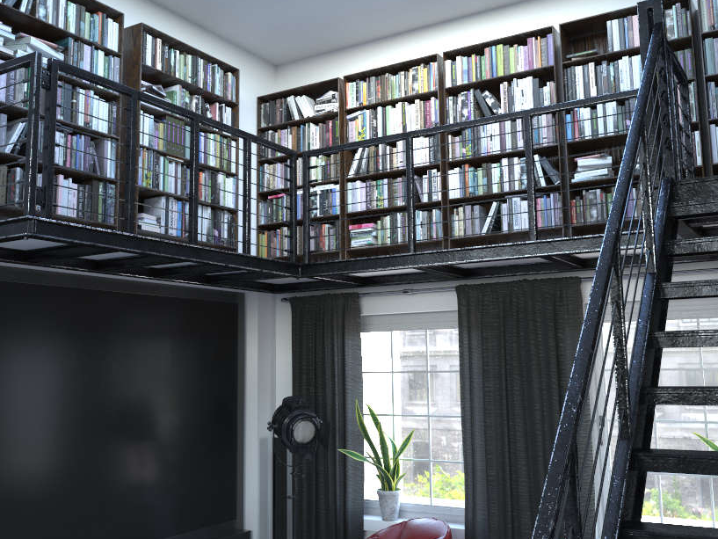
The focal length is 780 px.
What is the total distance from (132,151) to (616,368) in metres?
3.03

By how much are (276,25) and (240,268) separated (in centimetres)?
231

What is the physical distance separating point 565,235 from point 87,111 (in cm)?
324

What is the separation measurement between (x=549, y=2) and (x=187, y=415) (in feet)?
13.6

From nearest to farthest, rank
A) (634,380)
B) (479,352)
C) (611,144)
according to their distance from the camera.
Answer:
(634,380)
(611,144)
(479,352)

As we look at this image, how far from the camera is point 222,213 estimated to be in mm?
5949

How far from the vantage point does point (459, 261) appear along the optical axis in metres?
4.94

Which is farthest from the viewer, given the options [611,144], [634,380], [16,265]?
[611,144]

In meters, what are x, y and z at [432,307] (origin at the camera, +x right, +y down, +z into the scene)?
(0.57, 0.29, 6.06)

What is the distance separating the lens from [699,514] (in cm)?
508

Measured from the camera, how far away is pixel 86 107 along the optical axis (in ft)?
16.0

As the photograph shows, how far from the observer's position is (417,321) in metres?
6.26

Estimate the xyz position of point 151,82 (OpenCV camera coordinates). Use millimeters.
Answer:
(-1507, -1361, 5629)

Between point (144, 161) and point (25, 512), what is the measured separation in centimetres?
233

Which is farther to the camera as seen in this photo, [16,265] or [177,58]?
[177,58]

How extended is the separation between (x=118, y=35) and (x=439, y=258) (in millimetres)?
2604

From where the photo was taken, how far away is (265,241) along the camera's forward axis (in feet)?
21.8

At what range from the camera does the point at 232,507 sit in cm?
635

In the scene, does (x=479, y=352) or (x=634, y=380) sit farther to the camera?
(x=479, y=352)

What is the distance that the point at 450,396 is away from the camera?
607cm

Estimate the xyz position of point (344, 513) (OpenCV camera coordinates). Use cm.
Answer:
(-11, 192, 617)

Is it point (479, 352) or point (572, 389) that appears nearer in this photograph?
point (572, 389)

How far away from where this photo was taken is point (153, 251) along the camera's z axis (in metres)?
4.41
